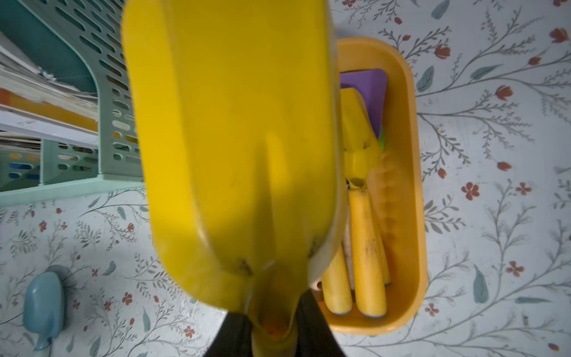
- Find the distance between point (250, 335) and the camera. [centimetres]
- 6.2 centimeters.
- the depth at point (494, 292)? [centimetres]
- 20.5 centimeters.
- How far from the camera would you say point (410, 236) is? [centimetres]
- 17.6 centimeters.
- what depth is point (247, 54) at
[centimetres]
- 5.9 centimeters.
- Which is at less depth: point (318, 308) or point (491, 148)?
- Point (318, 308).
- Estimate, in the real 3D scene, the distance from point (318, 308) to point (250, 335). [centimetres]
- 2.3 centimeters.
